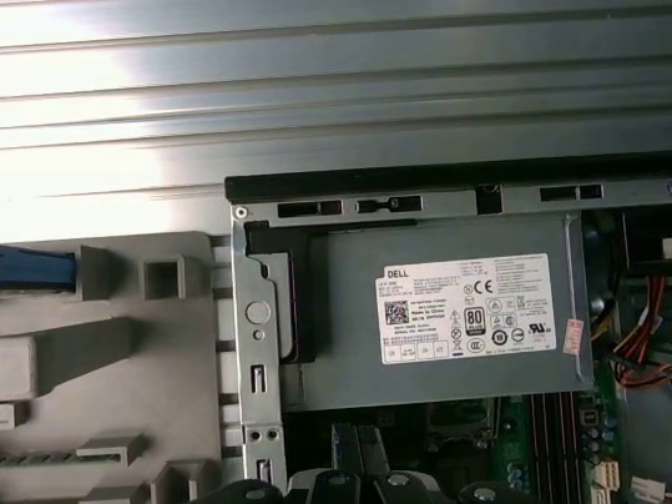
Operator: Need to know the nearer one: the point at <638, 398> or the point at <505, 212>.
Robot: The point at <505, 212>.
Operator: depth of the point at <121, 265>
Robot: ~36.3 centimeters.
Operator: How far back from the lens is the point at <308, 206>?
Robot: ~20.8 centimeters.
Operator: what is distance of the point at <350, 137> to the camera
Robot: ~38.2 centimeters.
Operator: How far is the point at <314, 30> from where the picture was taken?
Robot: ~38.5 centimeters.
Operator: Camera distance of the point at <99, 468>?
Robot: ~35.3 centimeters.
